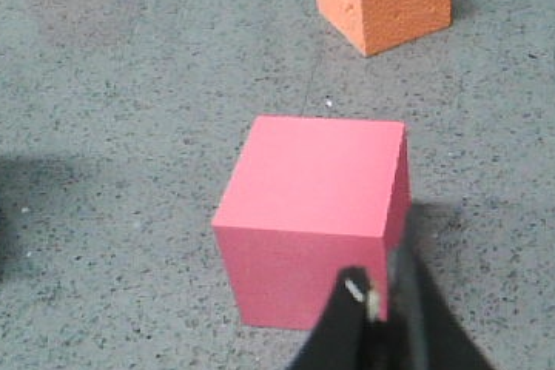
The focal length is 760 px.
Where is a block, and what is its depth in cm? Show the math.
Position in the image: (315, 202)
Opposite edges: (306, 329), (315, 119)
Apparent size = sqrt((315 - 306)^2 + (329 - 119)^2) = 210 px
Real size ≈ 8.2 cm
Distance from the camera = focal length * real size / apparent size = 760 * 8.2 / 210 = 29.7 cm
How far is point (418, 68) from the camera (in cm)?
43.1
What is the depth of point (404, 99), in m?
0.41
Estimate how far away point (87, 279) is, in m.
0.33
